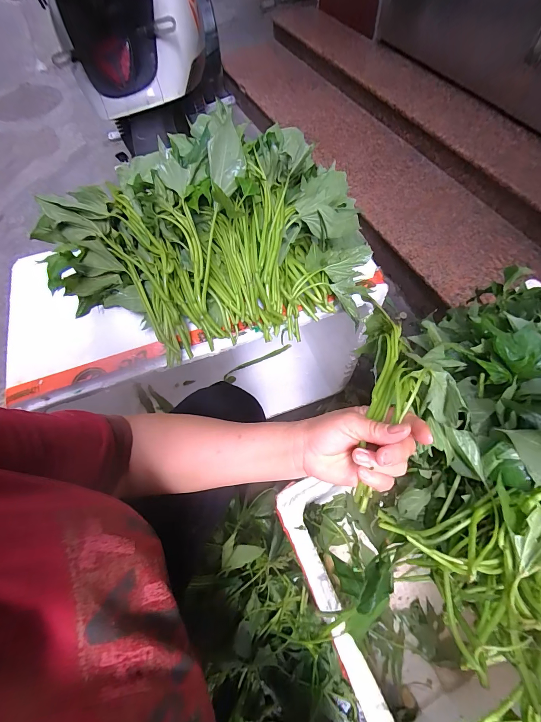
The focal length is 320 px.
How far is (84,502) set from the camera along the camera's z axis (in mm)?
239

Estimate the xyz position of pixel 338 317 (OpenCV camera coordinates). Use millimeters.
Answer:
(177, -115, 843)

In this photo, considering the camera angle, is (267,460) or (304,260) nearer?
(267,460)

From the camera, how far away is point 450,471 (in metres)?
0.360

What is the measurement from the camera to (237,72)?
1433mm

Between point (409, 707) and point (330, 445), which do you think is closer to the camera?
point (330, 445)

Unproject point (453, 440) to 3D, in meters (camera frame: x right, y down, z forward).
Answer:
(0.185, 0.081, 0.325)

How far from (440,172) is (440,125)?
5.95 inches

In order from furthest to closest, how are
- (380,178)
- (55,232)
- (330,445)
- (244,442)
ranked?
(380,178), (55,232), (244,442), (330,445)

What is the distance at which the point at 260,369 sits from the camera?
91.4cm

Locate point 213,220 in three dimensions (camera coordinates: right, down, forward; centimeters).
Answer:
(-8.2, -20.0, 45.8)

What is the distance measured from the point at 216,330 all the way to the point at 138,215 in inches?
7.59

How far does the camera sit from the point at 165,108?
0.823 meters

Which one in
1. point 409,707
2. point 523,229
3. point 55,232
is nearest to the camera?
point 55,232

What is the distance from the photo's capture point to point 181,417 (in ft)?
1.202

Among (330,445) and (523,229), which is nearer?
(330,445)

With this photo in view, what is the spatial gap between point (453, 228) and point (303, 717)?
4.014ft

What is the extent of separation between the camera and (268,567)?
2.143 feet

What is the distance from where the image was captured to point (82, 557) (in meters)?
0.211

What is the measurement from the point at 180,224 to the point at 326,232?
197mm

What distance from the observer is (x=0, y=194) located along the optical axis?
1.316 meters

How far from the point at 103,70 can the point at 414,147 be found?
1.015m

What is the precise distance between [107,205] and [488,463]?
0.576 m
